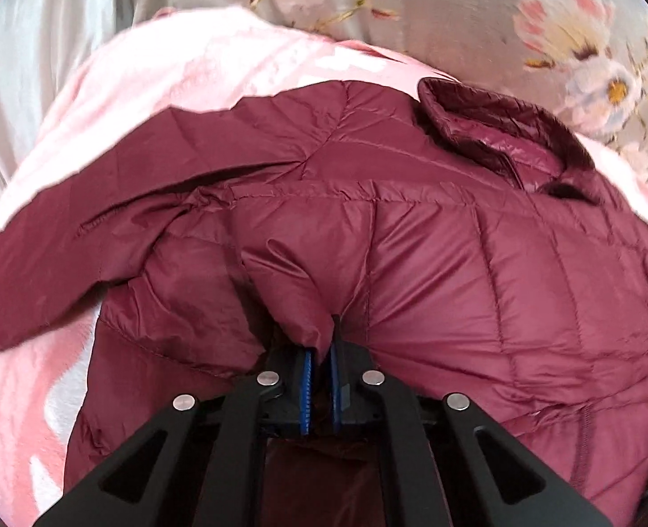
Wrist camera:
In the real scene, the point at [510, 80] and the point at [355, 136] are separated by 0.370 meters, point to point.
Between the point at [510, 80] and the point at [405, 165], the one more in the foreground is the point at [405, 165].
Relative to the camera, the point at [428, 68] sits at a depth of 0.351 meters.
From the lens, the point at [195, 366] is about 0.098 meters away.
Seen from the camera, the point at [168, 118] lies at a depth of 0.178 meters.
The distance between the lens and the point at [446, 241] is 0.131 meters.
